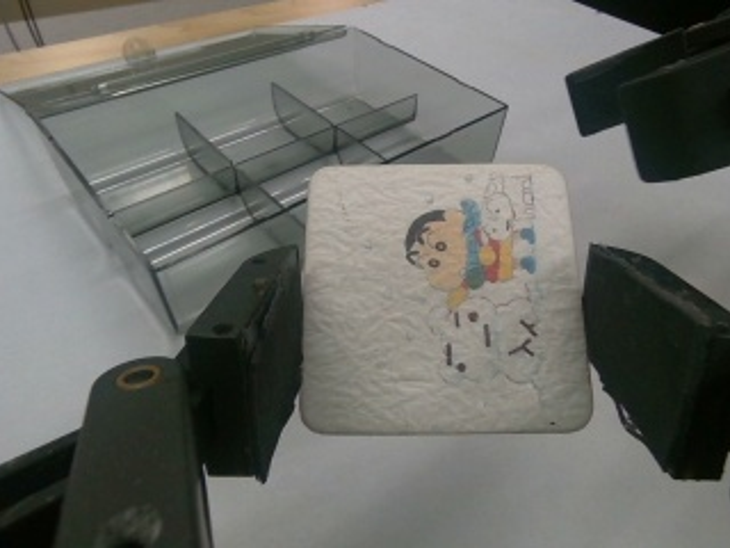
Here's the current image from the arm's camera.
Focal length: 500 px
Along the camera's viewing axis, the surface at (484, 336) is 0.088 meters out.
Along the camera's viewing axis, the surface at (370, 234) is 0.094 meters out.
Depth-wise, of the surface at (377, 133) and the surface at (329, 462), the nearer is the surface at (329, 462).
